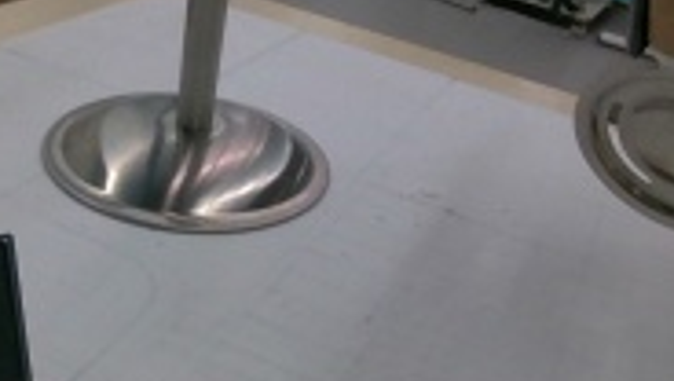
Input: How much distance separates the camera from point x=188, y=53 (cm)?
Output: ~38.7 centimeters.
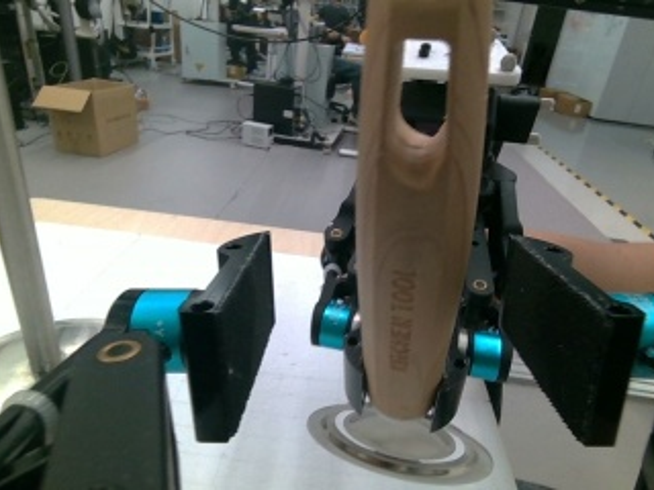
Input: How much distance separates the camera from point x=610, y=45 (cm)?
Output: ~468.0 centimeters.
